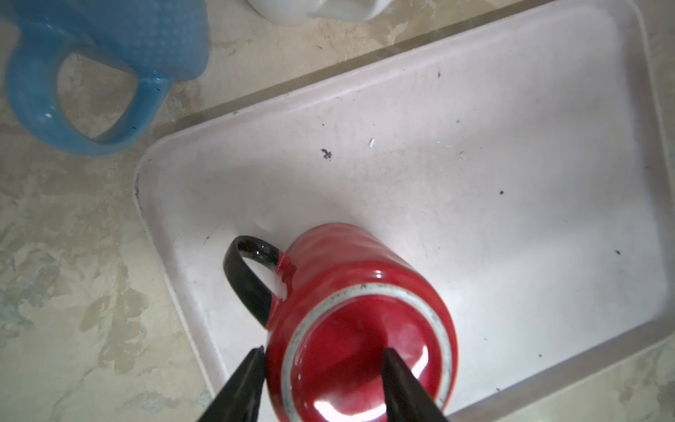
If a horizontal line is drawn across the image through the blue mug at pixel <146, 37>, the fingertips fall below it.
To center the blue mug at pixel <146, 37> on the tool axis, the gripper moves 7.2 cm left and 10.1 cm up.
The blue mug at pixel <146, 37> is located 13.5 cm from the end effector's fingertips.
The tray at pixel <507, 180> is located 16.6 cm from the end effector's fingertips.
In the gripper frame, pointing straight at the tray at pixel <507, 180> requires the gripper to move up.
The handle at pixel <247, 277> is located 4.3 cm from the end effector's fingertips.
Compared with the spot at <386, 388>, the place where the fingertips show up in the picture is higher.
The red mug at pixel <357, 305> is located 2.1 cm from the end effector's fingertips.
